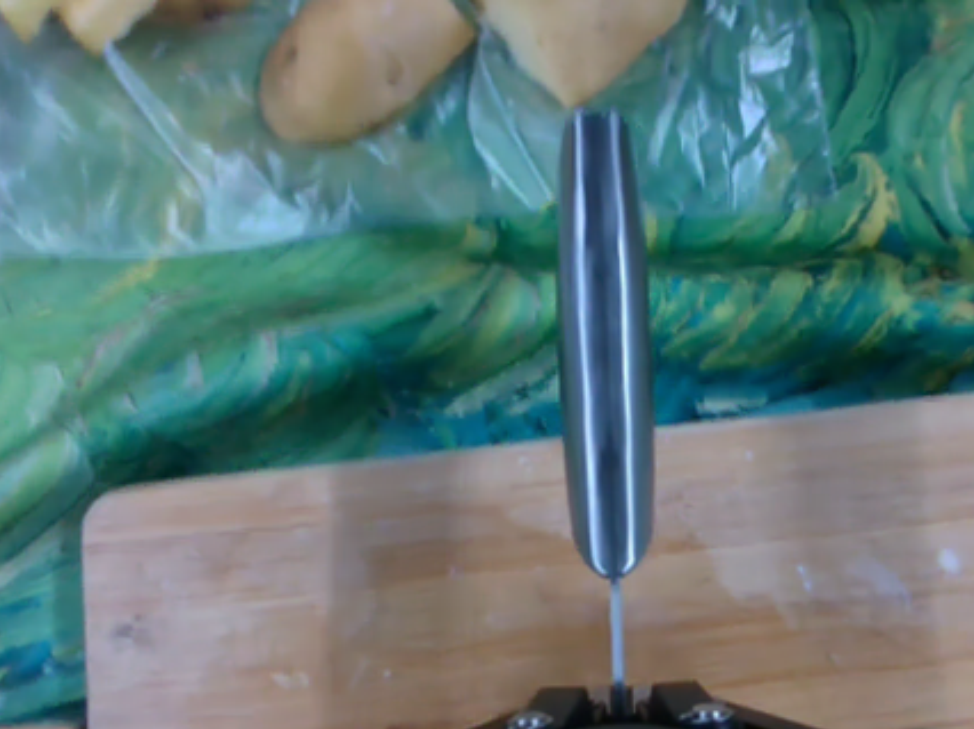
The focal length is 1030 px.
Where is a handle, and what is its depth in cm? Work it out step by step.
Location: (602, 231)
Edges: (596, 112), (613, 578)
Size in pixels = sqrt((613 - 596)^2 + (578 - 112)^2) = 466 px
Physical size ≈ 7.5 cm
Depth = focal length * physical size / size in pixels = 1030 * 7.5 / 466 = 16.6 cm
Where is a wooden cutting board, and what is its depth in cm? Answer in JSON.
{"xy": [943, 563], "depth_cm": 29.8}
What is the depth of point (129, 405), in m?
0.338
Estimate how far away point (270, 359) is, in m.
0.333
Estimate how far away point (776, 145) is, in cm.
35.1
